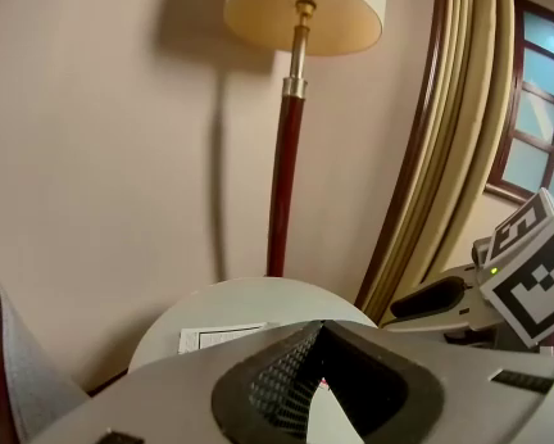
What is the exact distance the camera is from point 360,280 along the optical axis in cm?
82.8

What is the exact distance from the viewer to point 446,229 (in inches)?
21.87

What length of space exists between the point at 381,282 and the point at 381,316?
0.219 meters

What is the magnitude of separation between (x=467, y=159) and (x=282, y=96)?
63.8cm

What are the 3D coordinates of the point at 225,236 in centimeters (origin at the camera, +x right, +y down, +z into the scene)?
(-22.7, 6.4, 85.6)

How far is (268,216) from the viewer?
106.5cm

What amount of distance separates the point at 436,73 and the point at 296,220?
0.865m

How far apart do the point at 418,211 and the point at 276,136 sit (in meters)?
0.715

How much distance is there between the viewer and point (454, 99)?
441 mm

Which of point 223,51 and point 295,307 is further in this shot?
point 223,51

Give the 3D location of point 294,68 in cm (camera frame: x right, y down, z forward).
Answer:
(2.8, -40.0, 43.0)

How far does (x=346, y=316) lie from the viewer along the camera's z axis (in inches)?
16.12

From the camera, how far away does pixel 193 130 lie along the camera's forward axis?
57.3 cm

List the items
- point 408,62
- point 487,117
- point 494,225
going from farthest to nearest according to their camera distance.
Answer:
1. point 494,225
2. point 408,62
3. point 487,117

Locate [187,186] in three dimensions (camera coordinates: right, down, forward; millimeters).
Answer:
(-298, -115, 638)

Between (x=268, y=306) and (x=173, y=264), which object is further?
(x=173, y=264)

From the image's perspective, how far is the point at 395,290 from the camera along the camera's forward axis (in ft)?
2.541

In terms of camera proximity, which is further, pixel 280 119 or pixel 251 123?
pixel 251 123

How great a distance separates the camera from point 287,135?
496mm

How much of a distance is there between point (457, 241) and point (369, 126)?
55.4 centimetres

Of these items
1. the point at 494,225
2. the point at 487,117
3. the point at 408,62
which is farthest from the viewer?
the point at 494,225

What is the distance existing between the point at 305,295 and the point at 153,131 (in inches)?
23.56

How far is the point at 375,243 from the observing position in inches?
29.20
